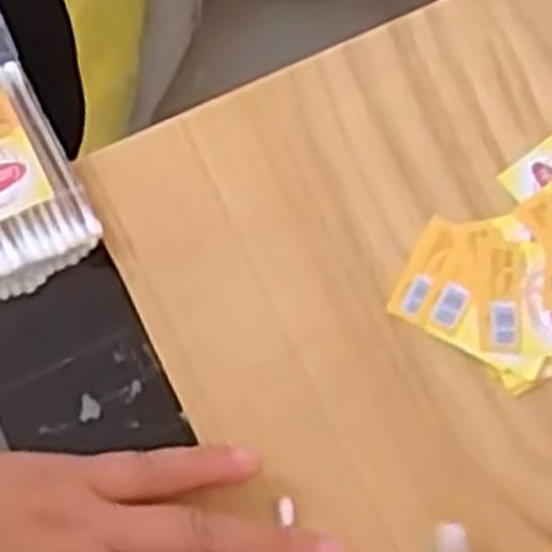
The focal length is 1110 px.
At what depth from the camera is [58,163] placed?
373 millimetres

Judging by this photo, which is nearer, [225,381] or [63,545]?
[63,545]

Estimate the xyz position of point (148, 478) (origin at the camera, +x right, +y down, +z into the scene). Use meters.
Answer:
(-0.040, 0.063, 0.348)

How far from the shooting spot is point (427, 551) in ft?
1.19

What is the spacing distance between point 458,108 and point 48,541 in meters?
0.21

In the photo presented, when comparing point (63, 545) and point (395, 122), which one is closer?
point (63, 545)

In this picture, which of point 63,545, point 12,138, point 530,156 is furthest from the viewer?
point 530,156

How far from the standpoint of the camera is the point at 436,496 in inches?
14.46

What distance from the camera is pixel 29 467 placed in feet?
1.12

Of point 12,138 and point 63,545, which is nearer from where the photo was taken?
point 63,545

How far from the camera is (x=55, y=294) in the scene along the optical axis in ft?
1.23

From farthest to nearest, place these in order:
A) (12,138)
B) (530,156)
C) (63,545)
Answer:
(530,156) > (12,138) > (63,545)

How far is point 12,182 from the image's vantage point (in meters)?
0.36

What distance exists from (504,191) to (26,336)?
17.5 cm

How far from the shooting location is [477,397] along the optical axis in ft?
1.25

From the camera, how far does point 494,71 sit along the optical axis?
41.2 centimetres

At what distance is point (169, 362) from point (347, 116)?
10.9 cm

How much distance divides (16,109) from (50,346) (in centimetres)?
8.2

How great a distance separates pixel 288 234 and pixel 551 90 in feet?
0.37

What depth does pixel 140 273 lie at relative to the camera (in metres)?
0.38

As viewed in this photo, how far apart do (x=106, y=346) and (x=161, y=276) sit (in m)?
0.03

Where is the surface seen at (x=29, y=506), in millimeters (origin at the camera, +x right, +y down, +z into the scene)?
(-74, 69, 333)

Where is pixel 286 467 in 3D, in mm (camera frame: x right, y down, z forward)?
(3, 61, 368)
